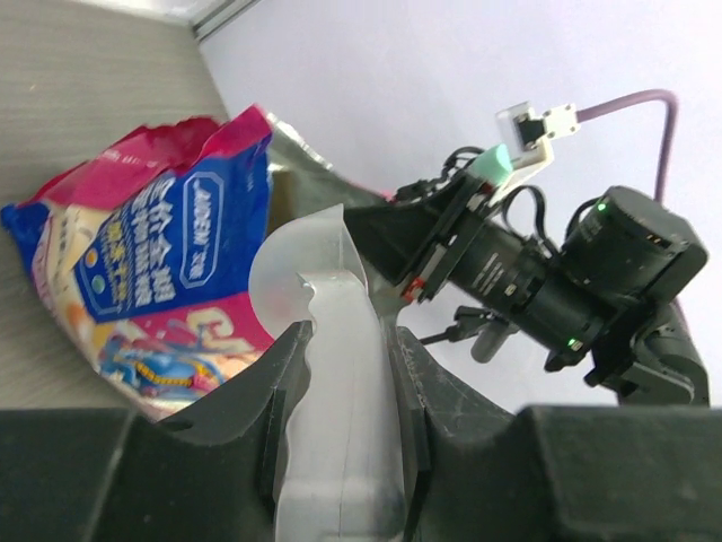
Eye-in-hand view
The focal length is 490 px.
Measured from the camera, the farther of point 112,77 and point 668,471 is point 112,77.
Ranking point 414,497 and point 666,443 by depth, the farther comes out as point 414,497.
Point 112,77 and point 666,443 sit about 720 millimetres from each other.
A straight line from point 668,471 to point 460,72 would be 762 millimetres long.
The range from the camera to point 675,387 is 318 millimetres.
The segment joining point 190,154 and point 675,387 has a length of 361 millimetres.
Point 190,154 appears at a camera distance of 336 millimetres.
The camera is separated from point 460,72 by 718 millimetres.
